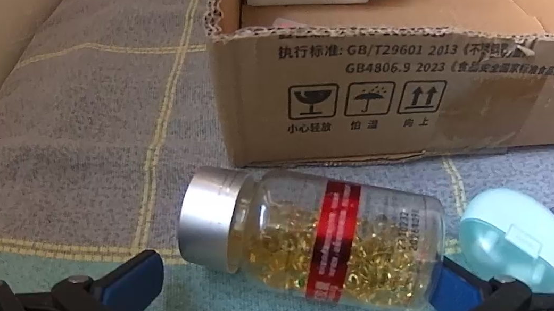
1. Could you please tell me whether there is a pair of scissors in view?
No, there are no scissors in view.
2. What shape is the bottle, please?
Cylindrical
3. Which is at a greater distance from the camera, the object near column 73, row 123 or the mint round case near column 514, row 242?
object near column 73, row 123
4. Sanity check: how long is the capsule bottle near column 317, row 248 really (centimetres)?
8.9
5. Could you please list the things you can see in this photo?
There is a cardboard box, a clear bottle of golden capsules, a mint-coloured case and part of a gripper on a patterned cloth.
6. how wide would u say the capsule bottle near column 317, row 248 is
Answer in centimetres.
4.1
